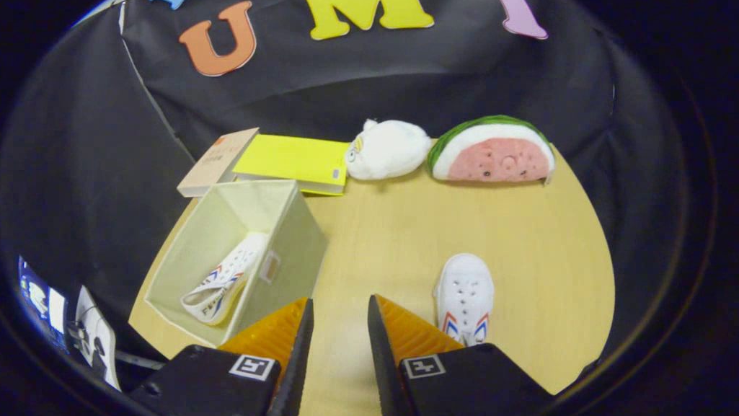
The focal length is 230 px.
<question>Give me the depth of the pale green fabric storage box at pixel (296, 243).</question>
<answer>32.1 cm</answer>
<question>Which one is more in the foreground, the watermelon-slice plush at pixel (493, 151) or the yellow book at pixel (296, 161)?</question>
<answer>the watermelon-slice plush</answer>
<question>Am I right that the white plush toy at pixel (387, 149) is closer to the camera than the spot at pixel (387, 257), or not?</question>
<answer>no</answer>
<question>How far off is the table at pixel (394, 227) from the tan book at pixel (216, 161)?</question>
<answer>48.5 cm</answer>
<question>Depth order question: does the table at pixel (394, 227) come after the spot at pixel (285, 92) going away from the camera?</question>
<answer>no</answer>
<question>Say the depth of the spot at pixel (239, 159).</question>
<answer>48.5 cm</answer>
